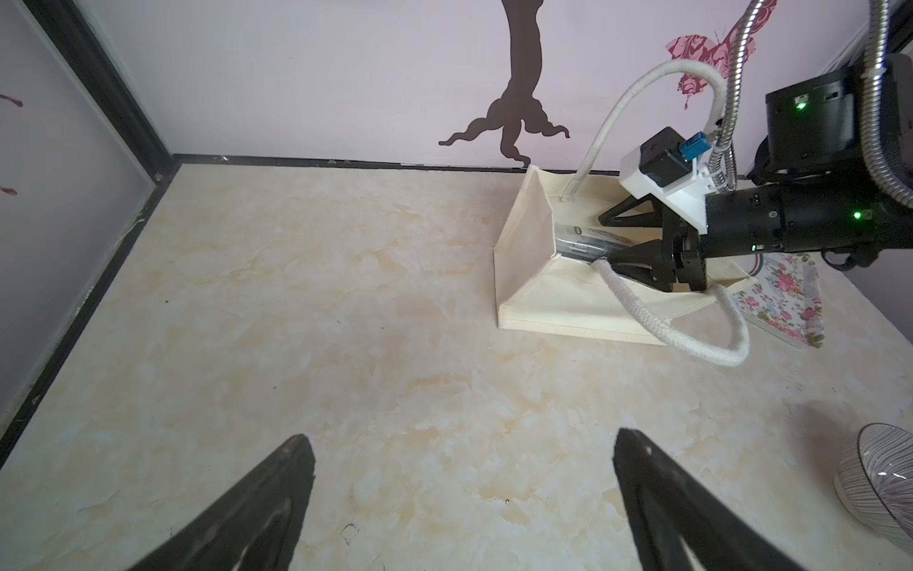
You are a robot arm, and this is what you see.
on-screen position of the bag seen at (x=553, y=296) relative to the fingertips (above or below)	above
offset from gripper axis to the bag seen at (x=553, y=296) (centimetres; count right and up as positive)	(+10.2, -9.0)
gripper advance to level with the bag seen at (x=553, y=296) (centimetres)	23.9
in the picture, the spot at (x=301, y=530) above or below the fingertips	below
